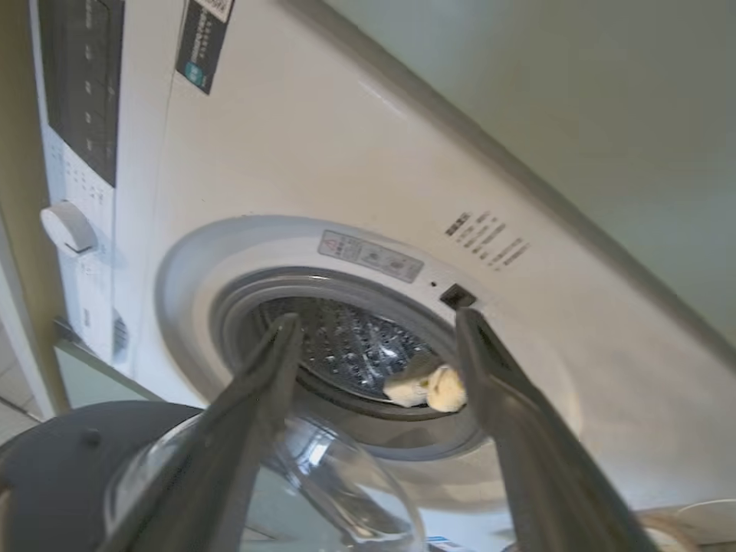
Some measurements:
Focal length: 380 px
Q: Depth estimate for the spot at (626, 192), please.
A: 19.0 centimetres
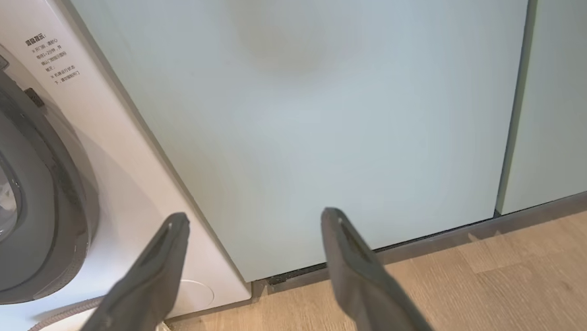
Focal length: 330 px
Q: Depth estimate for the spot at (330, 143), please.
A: 40.6 centimetres
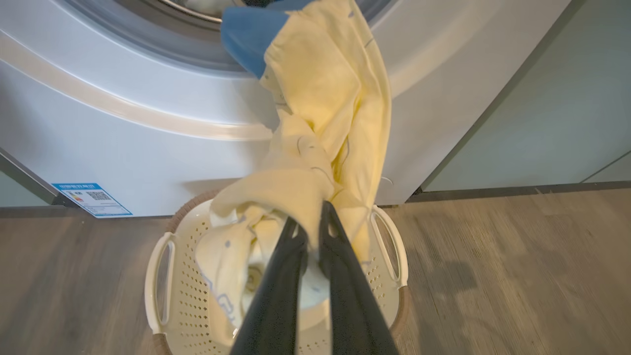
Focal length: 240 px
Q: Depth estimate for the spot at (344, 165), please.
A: 14.5 centimetres
